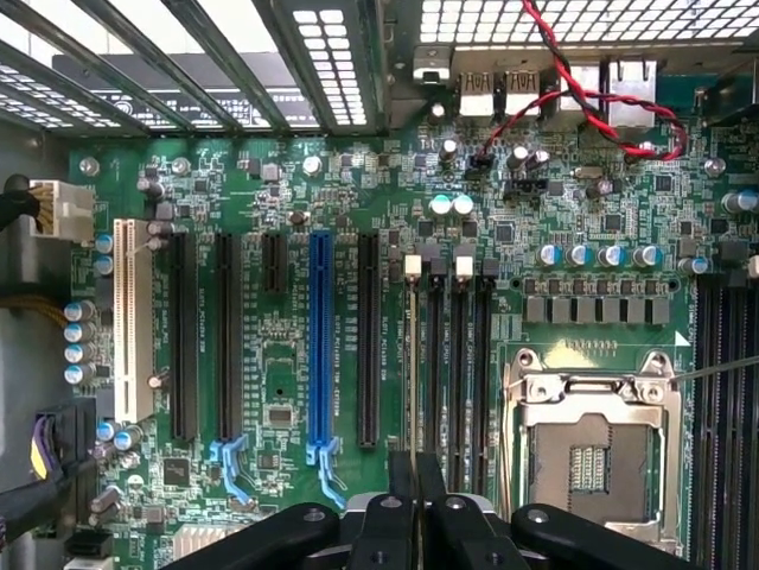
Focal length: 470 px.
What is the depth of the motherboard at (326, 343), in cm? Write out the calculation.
True size: about 27.0 cm
Edge pixels: (70, 350), (696, 333)
Size in the image = sqrt((696 - 70)^2 + (350 - 333)^2) = 626 px
Distance from the camera = focal length * true size / size in the image = 470 * 27.0 / 626 = 20.3 cm
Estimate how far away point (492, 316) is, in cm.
20.2
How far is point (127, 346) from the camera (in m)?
0.195
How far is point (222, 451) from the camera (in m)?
0.196
